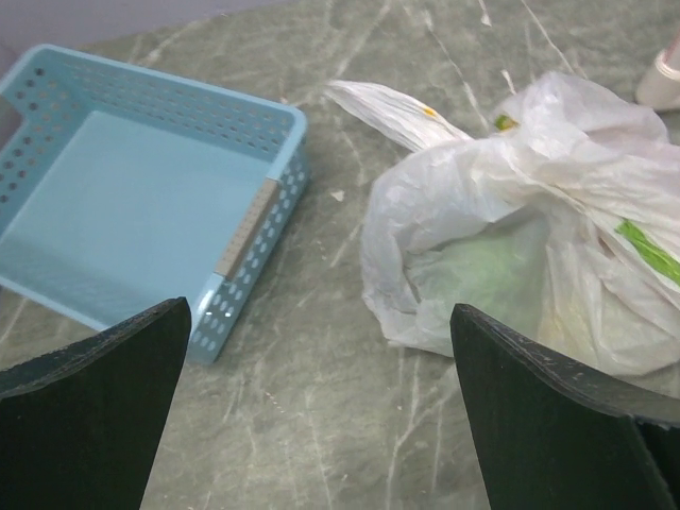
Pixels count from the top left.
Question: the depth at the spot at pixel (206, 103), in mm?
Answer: That's 397 millimetres.

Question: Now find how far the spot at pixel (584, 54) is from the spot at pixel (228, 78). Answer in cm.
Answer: They're about 36.1 centimetres apart.

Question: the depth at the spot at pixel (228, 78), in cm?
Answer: That's 49.3 centimetres.

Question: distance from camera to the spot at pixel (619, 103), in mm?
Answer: Looks like 331 millimetres.

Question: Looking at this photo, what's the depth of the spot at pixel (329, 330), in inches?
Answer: Looks like 14.5 inches.

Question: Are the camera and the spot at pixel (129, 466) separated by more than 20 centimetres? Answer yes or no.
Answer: no

